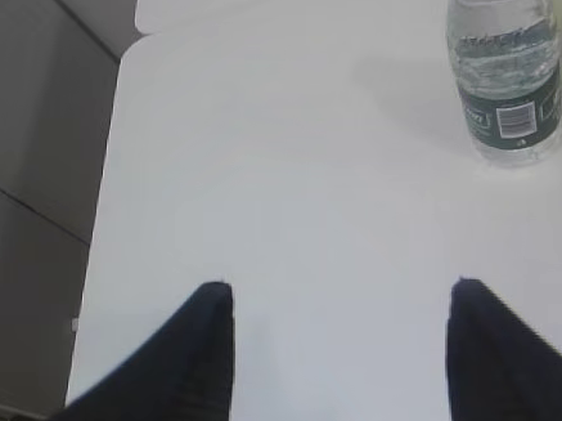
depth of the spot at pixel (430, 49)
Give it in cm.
Roughly 47.0 cm from the viewpoint.
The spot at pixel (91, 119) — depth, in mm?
That's 1335 mm.
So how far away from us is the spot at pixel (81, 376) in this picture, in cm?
I'd estimate 45.9 cm.
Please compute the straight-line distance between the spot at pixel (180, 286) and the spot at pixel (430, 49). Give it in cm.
Approximately 25.5 cm.
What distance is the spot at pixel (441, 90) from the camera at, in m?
About 0.448 m from the camera.
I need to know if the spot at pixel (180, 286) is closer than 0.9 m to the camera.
yes
